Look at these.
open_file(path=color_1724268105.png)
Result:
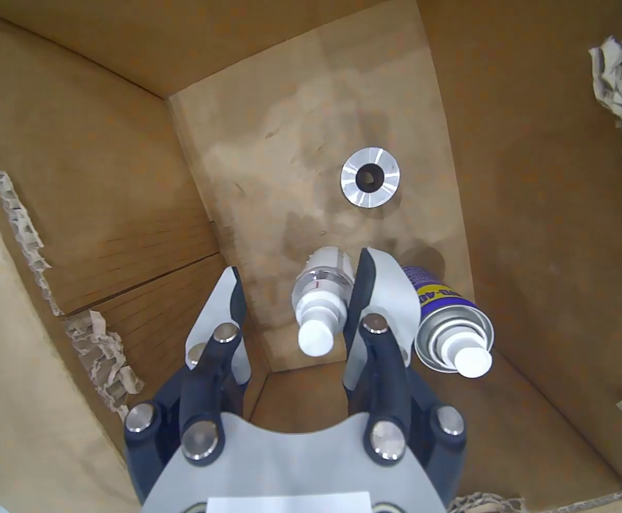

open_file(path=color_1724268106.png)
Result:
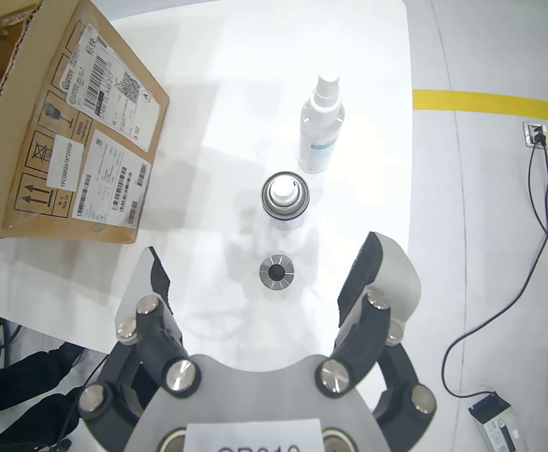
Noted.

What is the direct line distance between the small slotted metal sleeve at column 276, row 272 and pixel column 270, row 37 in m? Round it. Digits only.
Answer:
0.35
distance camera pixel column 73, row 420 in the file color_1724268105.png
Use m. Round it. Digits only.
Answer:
0.10
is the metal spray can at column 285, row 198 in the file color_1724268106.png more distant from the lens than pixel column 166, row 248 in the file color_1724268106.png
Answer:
No
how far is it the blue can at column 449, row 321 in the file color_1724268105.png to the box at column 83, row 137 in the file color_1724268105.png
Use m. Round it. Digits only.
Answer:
0.22
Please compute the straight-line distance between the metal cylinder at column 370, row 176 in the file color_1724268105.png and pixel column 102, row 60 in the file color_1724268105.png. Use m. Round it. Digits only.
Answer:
0.19
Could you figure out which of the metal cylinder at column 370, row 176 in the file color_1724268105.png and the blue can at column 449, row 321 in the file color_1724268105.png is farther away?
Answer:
metal cylinder
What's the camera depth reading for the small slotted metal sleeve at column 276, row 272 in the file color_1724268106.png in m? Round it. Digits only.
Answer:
0.25
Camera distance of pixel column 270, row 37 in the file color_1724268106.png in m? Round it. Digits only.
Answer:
0.30
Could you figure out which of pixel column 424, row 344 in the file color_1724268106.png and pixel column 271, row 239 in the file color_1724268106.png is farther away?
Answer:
pixel column 424, row 344 in the file color_1724268106.png
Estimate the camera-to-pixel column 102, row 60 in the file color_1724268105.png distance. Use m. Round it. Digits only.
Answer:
0.14
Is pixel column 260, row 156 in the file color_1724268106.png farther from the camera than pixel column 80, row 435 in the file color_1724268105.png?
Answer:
Yes
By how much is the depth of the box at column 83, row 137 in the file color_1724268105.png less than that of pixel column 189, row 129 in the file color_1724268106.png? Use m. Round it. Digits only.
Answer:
0.18
